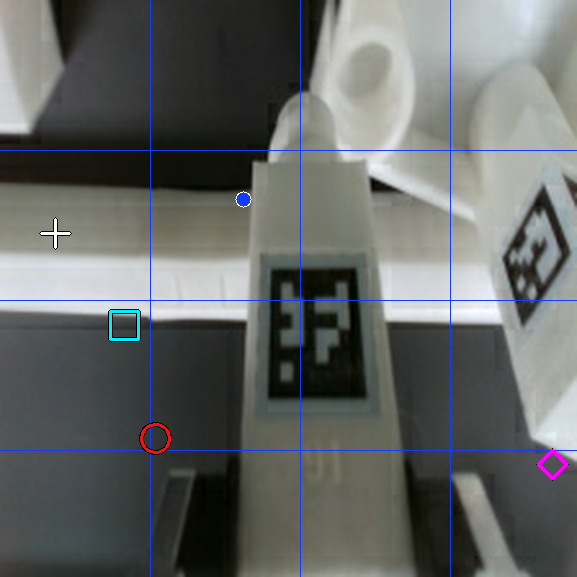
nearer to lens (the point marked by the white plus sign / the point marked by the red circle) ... The point marked by the white plus sign
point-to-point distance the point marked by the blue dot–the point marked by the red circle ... 5.4 inches
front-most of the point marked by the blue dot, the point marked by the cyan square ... The point marked by the blue dot
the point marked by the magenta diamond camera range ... 11.0 inches
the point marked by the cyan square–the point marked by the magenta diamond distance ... 11.2 inches
